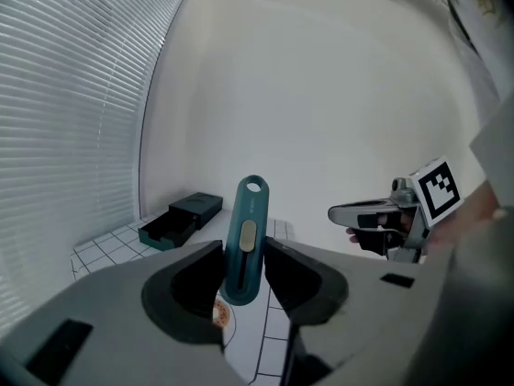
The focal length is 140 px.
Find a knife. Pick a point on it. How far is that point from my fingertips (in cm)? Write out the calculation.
Where the fingertips would meet: at (249, 238), depth ≈ 11.0 cm
Knife: at (245, 237), depth ≈ 9.4 cm
Forward = object depth - fingertip depth = 9.4 - 11.0 = -1.6 cm
Right of the fingertips ≈ -0.4 cm
Down from the fingertips ≈ -0.8 cm
Straight-line distance = sqrt(forward^2 + right^2 + down^2) = sqrt((-1.6)^2 + (-0.4)^2 + (-0.8)^2) = 1.8 cm
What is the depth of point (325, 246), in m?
0.597
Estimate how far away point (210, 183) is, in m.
0.705
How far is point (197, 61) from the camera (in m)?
0.646
